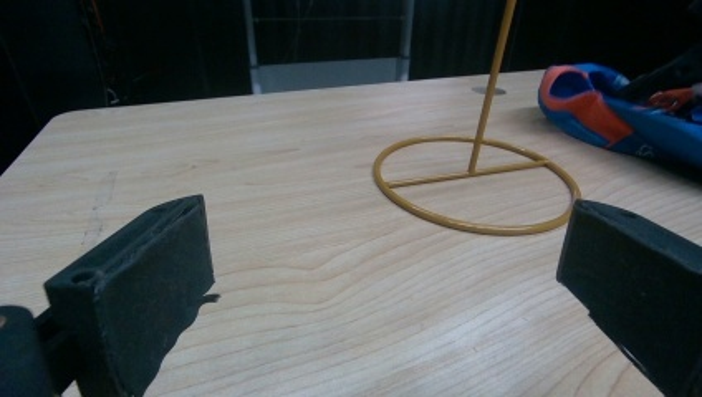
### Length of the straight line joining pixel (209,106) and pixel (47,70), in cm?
97.0 cm

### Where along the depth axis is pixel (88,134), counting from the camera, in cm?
36.3 cm

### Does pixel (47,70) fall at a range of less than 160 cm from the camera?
Yes

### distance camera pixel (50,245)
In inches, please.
8.4 in

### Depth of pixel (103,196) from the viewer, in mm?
263 mm

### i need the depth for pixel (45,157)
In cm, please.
31.7 cm

